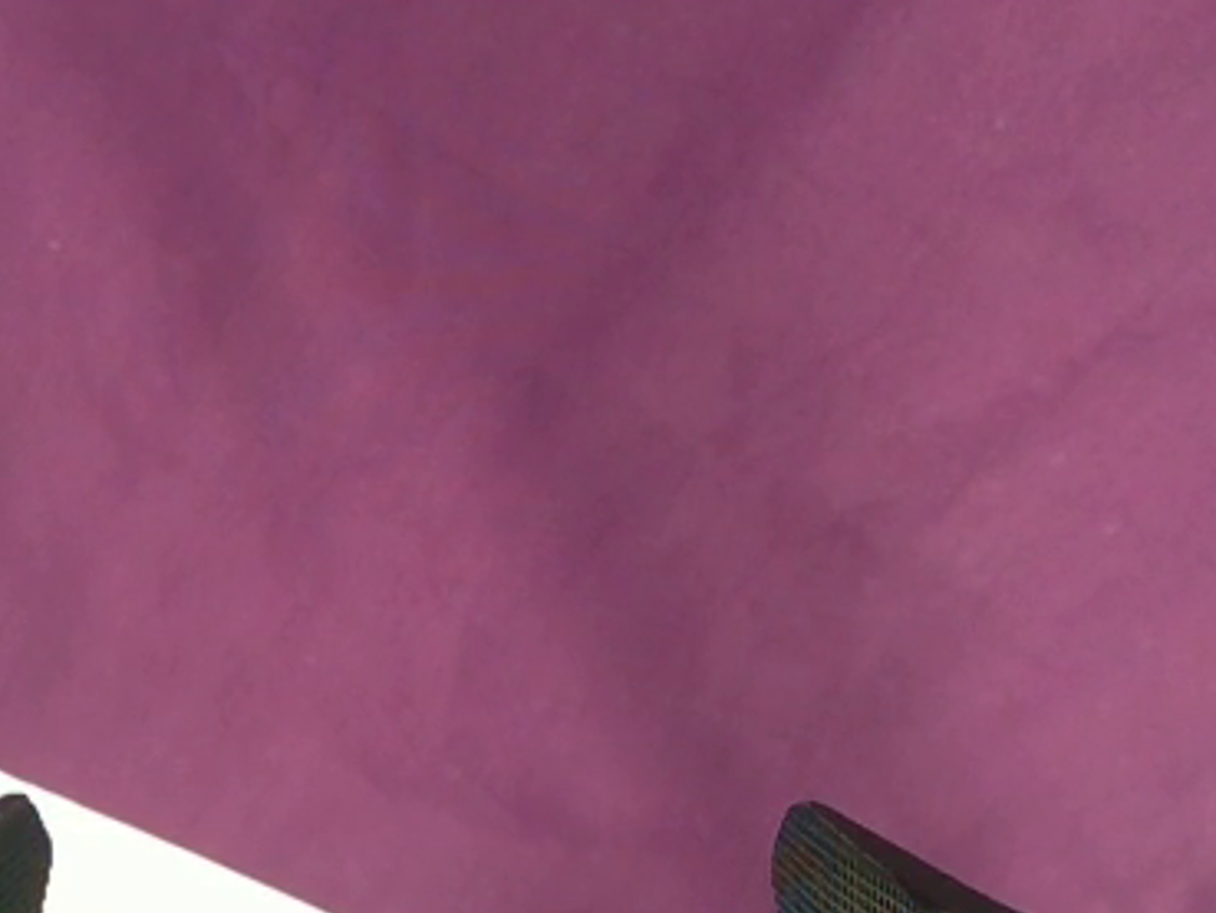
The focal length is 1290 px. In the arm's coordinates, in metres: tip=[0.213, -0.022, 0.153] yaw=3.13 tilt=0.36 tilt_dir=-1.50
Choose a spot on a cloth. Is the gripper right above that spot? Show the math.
Cloth: at (449, 374)
Where the gripper would land: (437, 414)
Gap right in the picture ≈ 0.003 m
Gap up in the picture ≈ 0.009 m
Picture right, in the arm's axes = (cos(yaw), sin(yaw)) = (cos(3.13), sin(3.13)) = (-1.000, 0.012)
Picture up, in the arm's axes = (-sin(yaw), cos(yaw)) = (-0.012, -1.000)
Move = gap right × picture right + gap up × picture up = 0.003 × (-1.000, 0.012) + 0.009 × (-0.012, -1.000) = (-0.003, -0.009) m
New position = tip + move = (0.213, -0.022) + (-0.003, -0.009) = (0.210, -0.031) m
Distance to move = √((-0.003)² + (-0.009)²) = 0.009 m
Lined up (within 0.02 m)? 0.009 < 0.02, so yes
